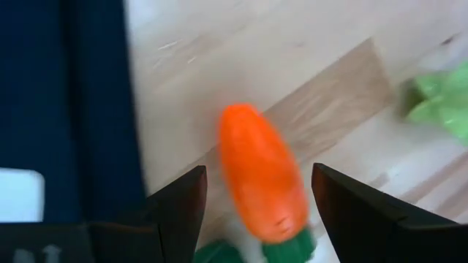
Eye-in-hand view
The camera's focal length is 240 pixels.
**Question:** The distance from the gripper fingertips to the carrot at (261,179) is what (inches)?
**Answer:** 0.2

